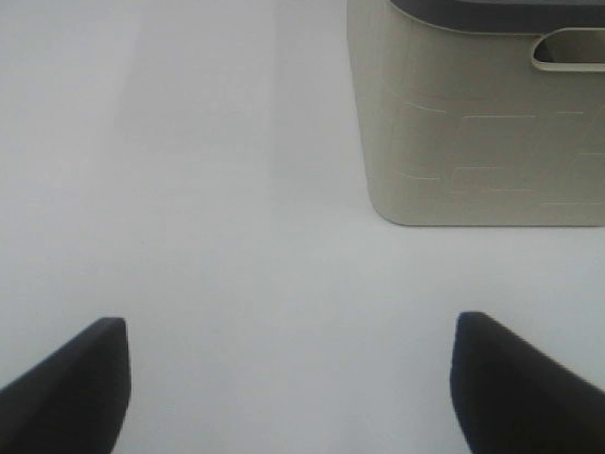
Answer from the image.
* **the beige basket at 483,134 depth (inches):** 14
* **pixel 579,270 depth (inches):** 17
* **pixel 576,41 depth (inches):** 13
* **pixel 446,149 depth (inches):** 15
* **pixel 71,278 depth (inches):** 16
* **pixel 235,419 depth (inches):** 14
